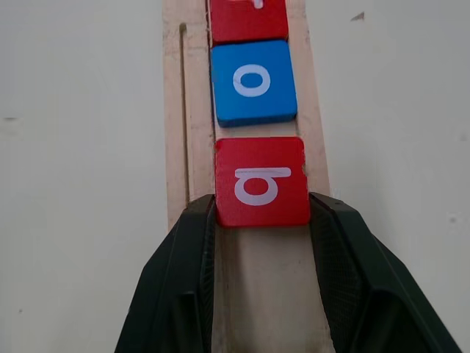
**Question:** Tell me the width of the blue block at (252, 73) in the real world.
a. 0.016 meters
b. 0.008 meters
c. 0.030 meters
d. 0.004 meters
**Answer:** c.

